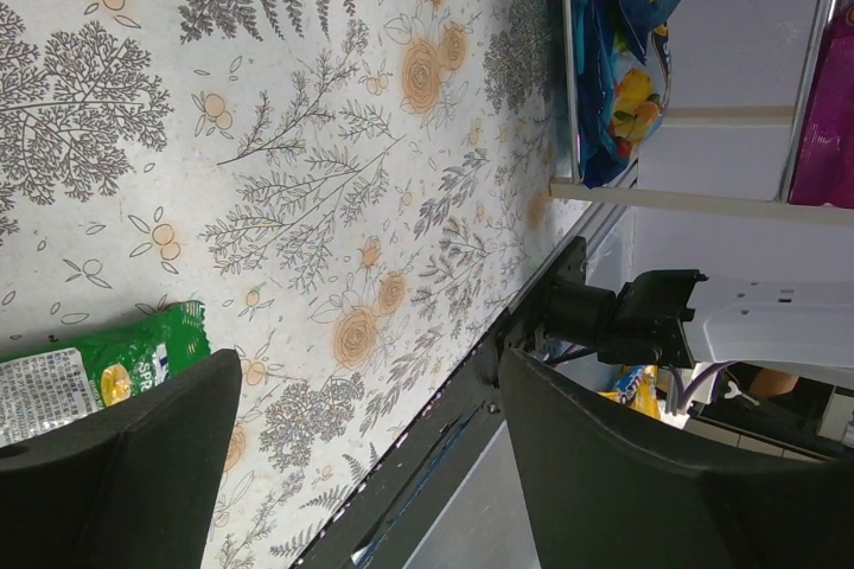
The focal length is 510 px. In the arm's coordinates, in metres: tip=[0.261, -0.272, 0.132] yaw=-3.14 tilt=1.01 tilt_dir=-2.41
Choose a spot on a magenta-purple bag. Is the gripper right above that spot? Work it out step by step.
Magenta-purple bag: at (836, 177)
Where the gripper would land: (167, 285)
Gap right in the picture ≈ 0.389 m
Gap up in the picture ≈ 0.040 m
Picture right, in the arm's axes = (cos(yaw), sin(yaw)) = (cos(-3.14), sin(-3.14)) = (-1.000, -0.002)
Picture up, in the arm's axes = (-sin(yaw), cos(yaw)) = (0.002, -1.000)
Move = gap right * picture right + gap up * picture up = 0.389 * (-1.000, -0.002) + 0.040 * (0.002, -1.000) = (-0.389, -0.041) m
Target = tip + move = (0.261, -0.272) + (-0.389, -0.041) = (-0.128, -0.313) m
Length of the move = sqrt((-0.389)^2 + (-0.041)^2) = 0.391 m
Lined up (within 0.02 m)? 0.391 >= 0.02, so no
